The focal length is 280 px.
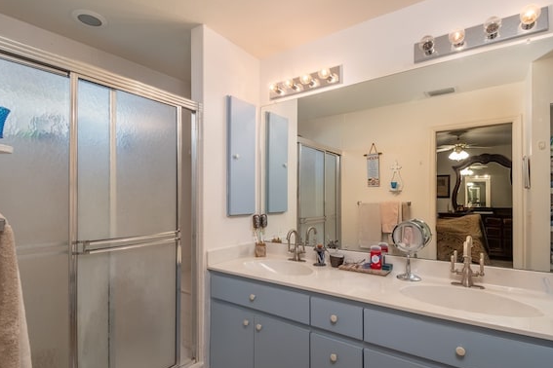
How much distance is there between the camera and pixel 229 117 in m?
2.21

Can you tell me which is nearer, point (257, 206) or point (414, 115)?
point (414, 115)

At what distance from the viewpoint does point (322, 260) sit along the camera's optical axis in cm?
200

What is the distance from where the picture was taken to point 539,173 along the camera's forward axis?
4.61 ft

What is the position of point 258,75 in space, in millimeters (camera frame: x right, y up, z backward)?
(-150, 951, -2519)

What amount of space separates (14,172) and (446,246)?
2283 mm

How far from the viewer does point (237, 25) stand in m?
2.05

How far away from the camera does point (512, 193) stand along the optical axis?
4.85 ft

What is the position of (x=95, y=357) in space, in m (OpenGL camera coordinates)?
(-1.00, -0.96, -1.58)

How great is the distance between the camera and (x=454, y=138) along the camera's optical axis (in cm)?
164

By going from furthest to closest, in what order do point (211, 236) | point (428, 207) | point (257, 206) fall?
point (257, 206)
point (211, 236)
point (428, 207)

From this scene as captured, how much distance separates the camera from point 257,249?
228 centimetres

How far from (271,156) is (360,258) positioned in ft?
3.58

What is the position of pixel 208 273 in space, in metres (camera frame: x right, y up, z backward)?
(-0.48, -0.64, -2.02)

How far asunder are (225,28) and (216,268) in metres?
1.71

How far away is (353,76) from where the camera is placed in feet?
6.61

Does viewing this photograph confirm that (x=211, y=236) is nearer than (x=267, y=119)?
Yes

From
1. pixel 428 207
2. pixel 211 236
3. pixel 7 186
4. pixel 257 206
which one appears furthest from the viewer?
pixel 257 206

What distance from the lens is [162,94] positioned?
1.90 m

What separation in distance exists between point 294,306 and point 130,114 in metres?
1.50

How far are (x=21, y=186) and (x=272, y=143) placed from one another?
1.61 m

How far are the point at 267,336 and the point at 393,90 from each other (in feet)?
5.69

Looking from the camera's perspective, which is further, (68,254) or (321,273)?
(321,273)
